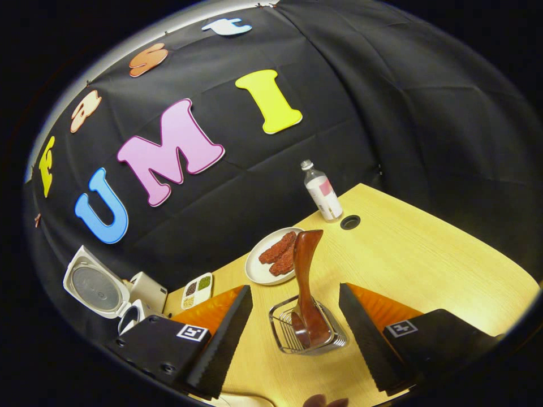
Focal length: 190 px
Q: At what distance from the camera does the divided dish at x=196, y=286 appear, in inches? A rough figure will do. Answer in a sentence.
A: The divided dish at x=196, y=286 sits 21 inches from the camera.
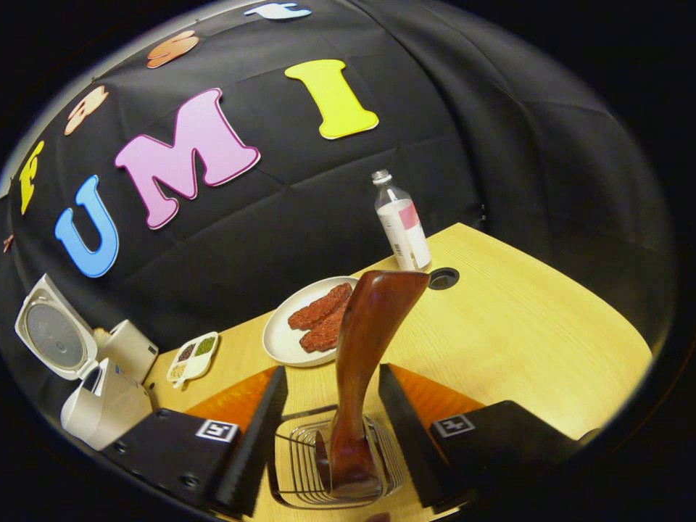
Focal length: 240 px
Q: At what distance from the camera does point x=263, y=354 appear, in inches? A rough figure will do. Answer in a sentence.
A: Point x=263, y=354 sits 14 inches from the camera.
